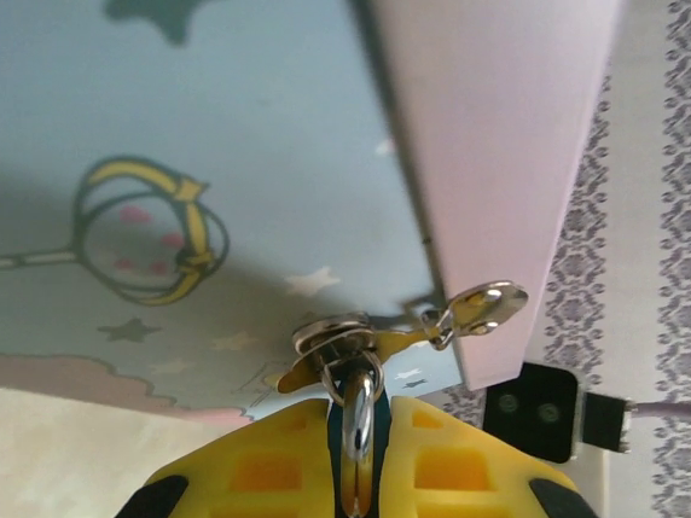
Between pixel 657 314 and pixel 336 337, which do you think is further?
pixel 657 314

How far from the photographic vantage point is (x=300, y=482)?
0.07 meters

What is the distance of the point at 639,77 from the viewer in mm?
596

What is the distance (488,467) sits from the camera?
0.07 meters

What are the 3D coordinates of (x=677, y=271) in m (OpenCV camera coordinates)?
(0.417, 0.015, 0.585)

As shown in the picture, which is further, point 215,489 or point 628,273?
point 628,273

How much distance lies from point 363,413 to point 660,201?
662mm

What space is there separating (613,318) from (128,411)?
2.033 ft

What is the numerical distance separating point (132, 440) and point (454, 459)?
0.12 m

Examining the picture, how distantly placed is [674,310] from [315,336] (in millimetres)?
663

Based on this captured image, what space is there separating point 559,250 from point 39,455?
0.63 metres

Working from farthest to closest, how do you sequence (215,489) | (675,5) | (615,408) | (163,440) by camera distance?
(675,5)
(615,408)
(163,440)
(215,489)

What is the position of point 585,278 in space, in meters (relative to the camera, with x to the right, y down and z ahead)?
(0.317, 0.025, 0.619)

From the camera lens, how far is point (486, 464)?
7.0 cm

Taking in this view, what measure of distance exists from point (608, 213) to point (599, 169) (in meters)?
0.06

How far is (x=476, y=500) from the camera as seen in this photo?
0.06m

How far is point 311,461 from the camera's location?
0.07 m

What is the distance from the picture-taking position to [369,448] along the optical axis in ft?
0.23

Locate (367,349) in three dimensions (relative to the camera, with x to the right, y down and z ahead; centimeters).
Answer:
(0.4, 1.5, 7.8)

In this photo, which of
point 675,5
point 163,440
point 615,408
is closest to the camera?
point 163,440

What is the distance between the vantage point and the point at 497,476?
0.07 meters

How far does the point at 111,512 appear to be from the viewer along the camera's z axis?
146 mm

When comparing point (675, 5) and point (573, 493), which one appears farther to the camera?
point (675, 5)
